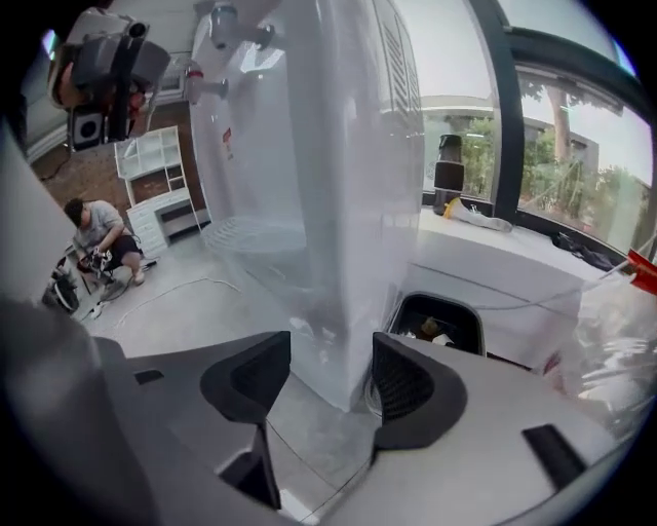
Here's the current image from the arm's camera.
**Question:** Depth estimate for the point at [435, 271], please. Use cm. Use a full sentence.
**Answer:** Measured from the camera, the point at [435, 271] is 31.0 cm away.

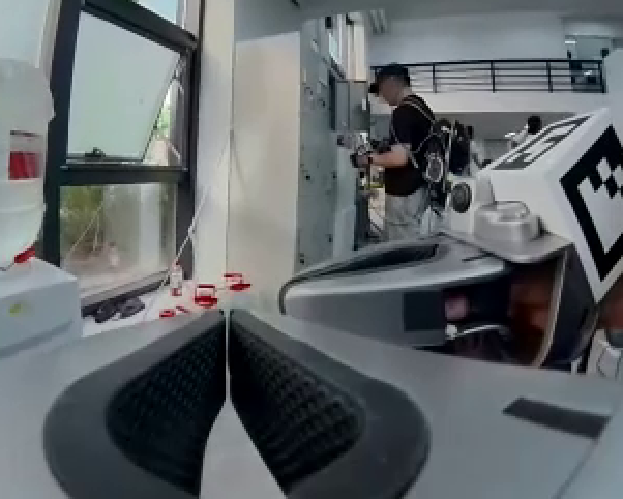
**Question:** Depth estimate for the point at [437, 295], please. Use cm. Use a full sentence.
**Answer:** Measured from the camera, the point at [437, 295] is 14.8 cm away.

